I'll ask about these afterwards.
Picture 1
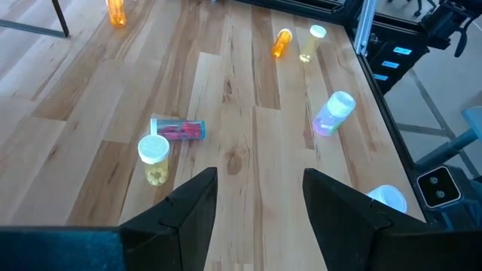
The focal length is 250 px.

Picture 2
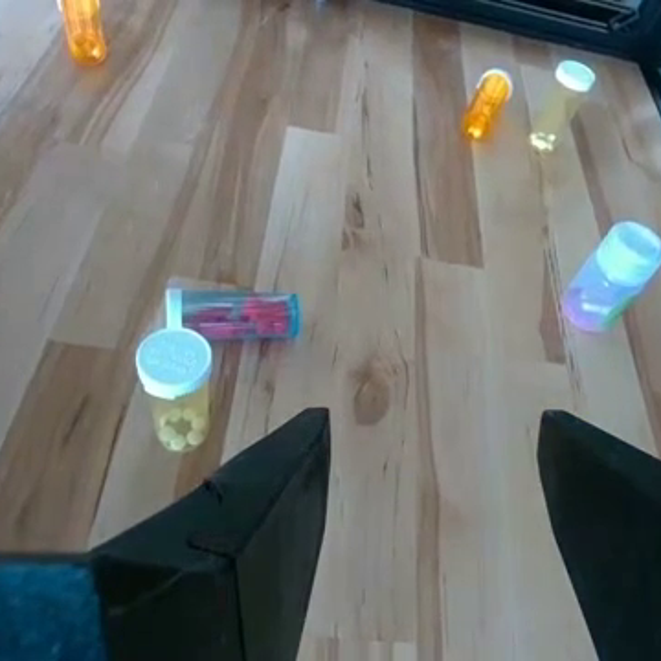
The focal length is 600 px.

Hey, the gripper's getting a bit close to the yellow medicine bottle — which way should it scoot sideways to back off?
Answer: Right.
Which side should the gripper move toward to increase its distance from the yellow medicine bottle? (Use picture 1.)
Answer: Right.
